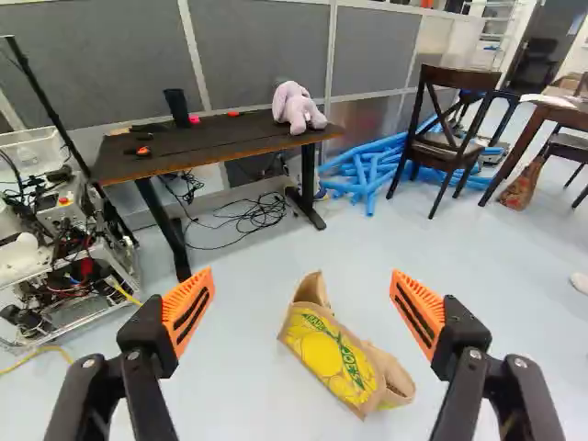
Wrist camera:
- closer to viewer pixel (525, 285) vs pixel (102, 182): pixel (102, 182)
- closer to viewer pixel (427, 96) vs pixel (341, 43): pixel (341, 43)
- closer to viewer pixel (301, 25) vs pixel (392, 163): pixel (301, 25)
